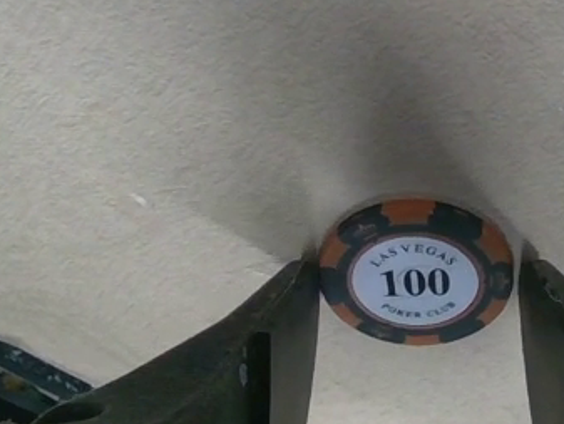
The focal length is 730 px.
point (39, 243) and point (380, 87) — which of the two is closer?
point (380, 87)

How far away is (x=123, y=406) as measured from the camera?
0.081 meters

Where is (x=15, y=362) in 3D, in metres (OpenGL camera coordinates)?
(-0.063, -0.036, -0.192)

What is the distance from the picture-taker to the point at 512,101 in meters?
0.119

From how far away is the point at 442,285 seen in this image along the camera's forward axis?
145 mm

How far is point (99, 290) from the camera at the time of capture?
169mm

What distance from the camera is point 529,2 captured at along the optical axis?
0.107m

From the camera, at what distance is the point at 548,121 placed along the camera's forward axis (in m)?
0.120

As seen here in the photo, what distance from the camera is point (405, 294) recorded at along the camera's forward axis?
0.486ft

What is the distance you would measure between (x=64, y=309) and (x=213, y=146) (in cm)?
6.2

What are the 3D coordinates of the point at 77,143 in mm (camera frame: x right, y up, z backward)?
(-36, 13, -143)

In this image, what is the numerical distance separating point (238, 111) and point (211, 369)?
54 mm

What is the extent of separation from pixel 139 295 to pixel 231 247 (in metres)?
0.027

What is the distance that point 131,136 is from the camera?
13.9 centimetres

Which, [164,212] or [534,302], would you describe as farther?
[164,212]

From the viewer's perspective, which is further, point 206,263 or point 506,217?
point 206,263

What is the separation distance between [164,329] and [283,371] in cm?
6.7

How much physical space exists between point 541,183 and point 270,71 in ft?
0.173

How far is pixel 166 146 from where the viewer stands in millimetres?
139

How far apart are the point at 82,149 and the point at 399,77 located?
0.200 ft

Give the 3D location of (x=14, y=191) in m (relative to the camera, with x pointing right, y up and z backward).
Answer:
(-0.051, 0.004, -0.154)
